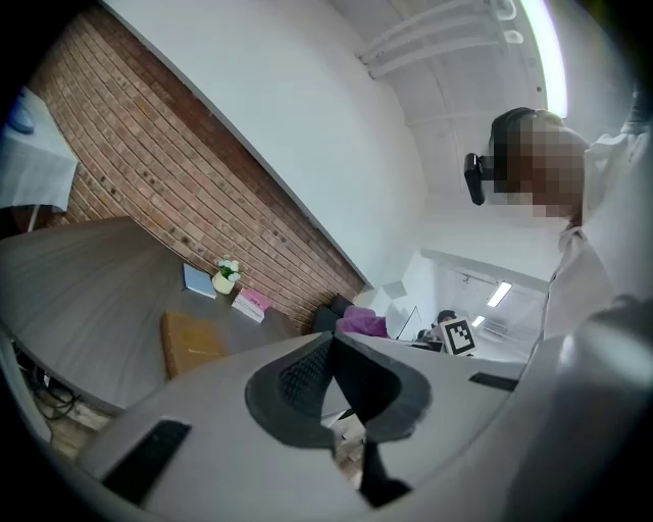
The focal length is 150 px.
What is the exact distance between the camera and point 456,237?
1.434 m

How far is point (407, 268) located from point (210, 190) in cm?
175.9

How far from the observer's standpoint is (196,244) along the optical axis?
680 mm

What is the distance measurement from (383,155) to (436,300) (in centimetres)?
433.9

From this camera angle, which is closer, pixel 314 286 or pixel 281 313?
pixel 281 313

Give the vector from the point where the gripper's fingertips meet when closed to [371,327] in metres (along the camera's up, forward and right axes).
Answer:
(-0.068, 0.137, 0.066)

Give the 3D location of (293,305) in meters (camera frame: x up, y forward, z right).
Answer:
(-0.382, 1.180, -0.284)

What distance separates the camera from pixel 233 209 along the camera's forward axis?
0.763 metres

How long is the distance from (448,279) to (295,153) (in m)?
4.002

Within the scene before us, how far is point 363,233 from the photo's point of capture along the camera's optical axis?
127.0 centimetres

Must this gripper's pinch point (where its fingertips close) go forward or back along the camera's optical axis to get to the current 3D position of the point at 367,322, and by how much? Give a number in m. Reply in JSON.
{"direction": "forward", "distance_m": 0.144}

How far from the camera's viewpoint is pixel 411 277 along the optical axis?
1.647 m

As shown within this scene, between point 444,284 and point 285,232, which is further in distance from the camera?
point 444,284

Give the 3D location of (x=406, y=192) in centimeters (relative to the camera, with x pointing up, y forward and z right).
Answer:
(73.9, 155.6, 87.5)

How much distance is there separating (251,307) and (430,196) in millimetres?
2508

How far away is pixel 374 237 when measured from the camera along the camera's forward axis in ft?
4.504

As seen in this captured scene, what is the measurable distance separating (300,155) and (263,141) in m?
0.219

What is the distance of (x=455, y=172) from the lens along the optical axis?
57.47 inches

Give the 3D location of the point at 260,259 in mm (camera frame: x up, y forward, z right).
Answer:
(-13, 937, -436)

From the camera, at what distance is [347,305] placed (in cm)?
138.1

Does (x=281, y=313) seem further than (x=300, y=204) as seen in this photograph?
Yes

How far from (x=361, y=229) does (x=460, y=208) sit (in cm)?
146.5

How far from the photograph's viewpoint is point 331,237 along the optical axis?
1.084 m

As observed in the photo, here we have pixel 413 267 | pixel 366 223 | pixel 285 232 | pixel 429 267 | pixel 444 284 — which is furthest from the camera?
pixel 444 284

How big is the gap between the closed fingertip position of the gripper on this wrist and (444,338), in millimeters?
209

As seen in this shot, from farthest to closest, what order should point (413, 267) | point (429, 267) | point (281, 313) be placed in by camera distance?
point (429, 267)
point (413, 267)
point (281, 313)

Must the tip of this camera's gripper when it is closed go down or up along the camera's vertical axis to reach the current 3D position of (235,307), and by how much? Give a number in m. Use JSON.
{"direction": "down", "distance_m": 0.194}
